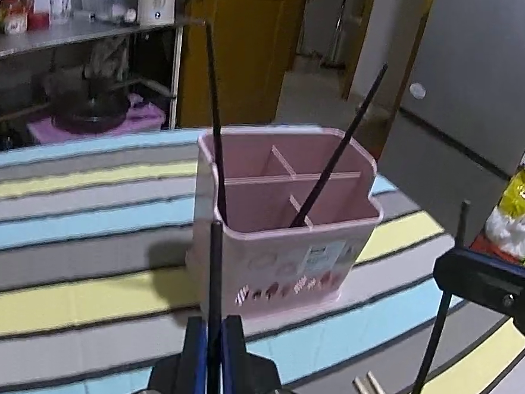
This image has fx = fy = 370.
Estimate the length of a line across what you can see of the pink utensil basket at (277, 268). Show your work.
True size ~ 16.2 cm
Opposite edges: (282, 310), (289, 131)
Apparent size = sqrt((289 - 282)**2 + (310 - 131)**2) = 179 px
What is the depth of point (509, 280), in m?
0.105
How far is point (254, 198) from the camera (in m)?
0.286
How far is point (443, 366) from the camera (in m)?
0.296
